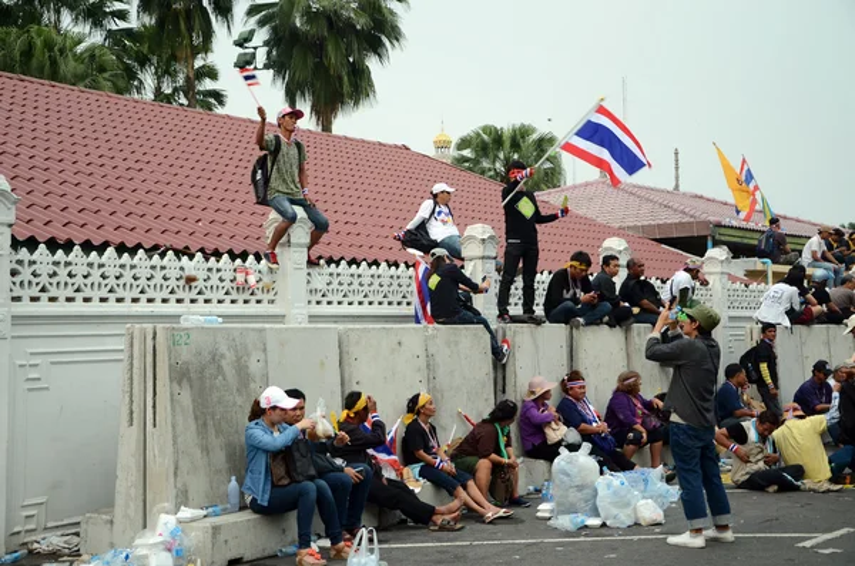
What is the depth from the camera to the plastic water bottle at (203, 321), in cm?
975.8
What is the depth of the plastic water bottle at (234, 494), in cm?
927.3
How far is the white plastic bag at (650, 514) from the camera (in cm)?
1047.7
